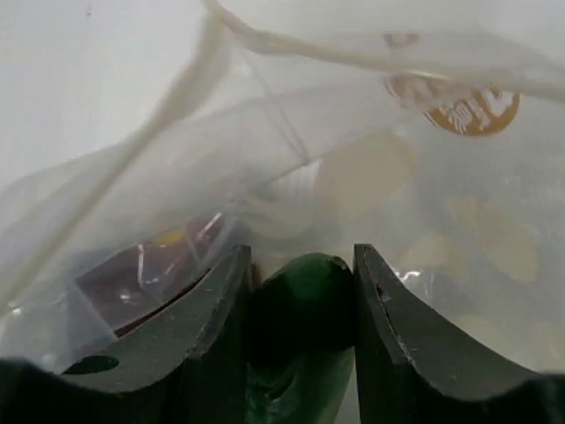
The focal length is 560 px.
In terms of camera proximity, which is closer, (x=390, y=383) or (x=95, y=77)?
(x=390, y=383)

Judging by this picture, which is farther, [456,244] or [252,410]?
[456,244]

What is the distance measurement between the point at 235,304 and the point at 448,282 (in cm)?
11.9

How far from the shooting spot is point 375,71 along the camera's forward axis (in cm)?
20.4

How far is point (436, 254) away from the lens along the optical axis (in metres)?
0.20

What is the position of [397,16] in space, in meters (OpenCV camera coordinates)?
(0.042, -0.072, 0.198)

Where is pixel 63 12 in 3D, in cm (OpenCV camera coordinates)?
(-10.9, -9.9, 27.6)

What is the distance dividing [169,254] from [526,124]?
0.531 feet

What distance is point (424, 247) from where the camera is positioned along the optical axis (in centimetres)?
20.2

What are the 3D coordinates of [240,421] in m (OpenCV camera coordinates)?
(-0.007, 0.036, 0.099)

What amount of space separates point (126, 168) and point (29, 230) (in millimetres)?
75

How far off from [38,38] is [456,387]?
0.940 ft

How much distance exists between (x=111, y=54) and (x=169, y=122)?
0.158 feet

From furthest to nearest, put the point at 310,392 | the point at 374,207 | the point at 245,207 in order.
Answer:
the point at 245,207, the point at 374,207, the point at 310,392

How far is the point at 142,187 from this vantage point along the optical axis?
10.28 inches

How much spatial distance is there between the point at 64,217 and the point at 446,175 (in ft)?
0.63

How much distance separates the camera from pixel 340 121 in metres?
0.21

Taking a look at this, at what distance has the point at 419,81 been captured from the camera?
0.646 ft

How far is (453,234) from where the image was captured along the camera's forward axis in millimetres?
197

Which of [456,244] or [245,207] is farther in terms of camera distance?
[245,207]

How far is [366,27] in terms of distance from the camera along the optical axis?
0.20 meters

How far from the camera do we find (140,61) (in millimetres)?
256

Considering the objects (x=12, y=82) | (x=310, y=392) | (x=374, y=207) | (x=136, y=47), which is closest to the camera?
(x=310, y=392)
